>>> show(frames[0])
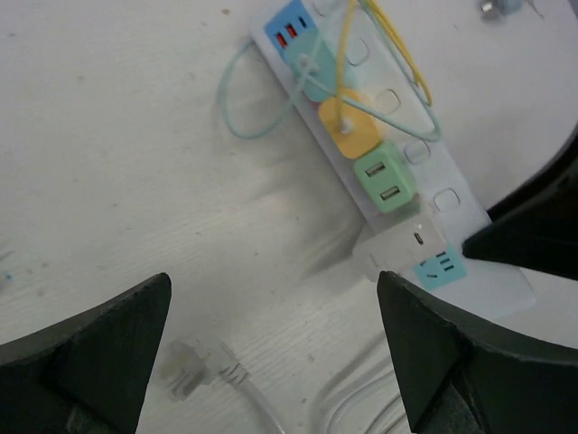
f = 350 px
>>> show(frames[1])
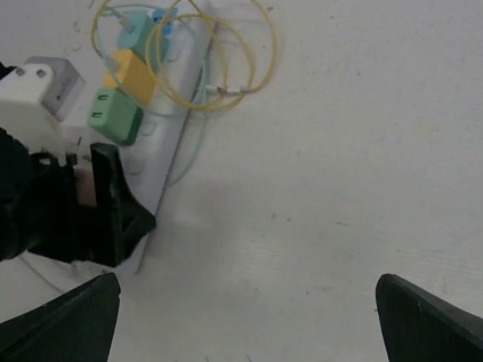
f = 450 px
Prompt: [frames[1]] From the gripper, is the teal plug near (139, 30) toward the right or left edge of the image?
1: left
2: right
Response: 1: left

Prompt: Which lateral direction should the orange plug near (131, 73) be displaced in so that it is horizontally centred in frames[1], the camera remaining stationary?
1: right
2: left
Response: 1: right

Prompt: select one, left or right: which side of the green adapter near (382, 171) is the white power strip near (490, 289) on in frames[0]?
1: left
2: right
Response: 2: right

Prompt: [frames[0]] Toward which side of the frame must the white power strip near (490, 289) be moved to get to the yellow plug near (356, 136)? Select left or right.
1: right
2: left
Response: 2: left

